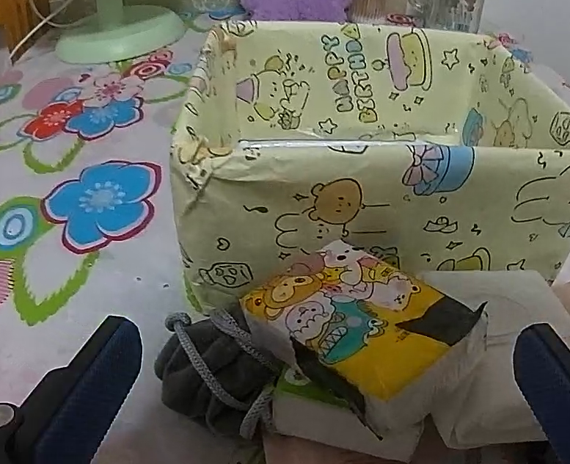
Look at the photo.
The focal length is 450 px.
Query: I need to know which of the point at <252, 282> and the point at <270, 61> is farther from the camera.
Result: Between the point at <270, 61> and the point at <252, 282>, the one that lies farther from the camera is the point at <270, 61>.
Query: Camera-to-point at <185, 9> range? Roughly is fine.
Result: The z-distance from the camera to the point at <185, 9> is 597 mm.
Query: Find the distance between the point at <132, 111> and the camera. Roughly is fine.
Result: The point at <132, 111> lies at roughly 377 mm from the camera.
